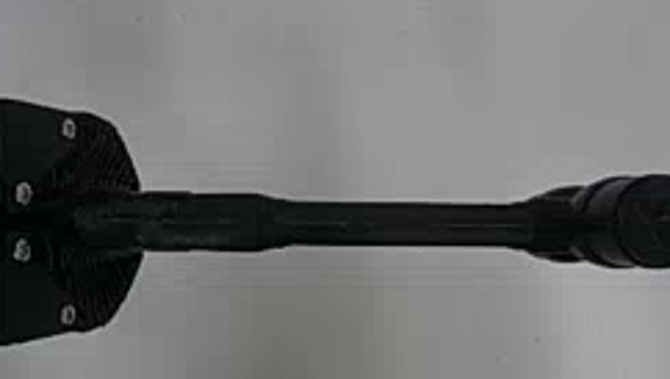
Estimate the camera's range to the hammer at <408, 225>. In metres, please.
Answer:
0.170 m
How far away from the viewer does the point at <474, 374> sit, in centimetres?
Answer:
32.6 cm
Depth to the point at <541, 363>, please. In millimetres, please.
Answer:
340 mm
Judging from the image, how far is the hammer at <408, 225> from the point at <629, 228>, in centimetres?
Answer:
5.6 cm
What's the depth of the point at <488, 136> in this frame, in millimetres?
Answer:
322 mm
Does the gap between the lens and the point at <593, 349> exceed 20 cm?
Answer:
yes
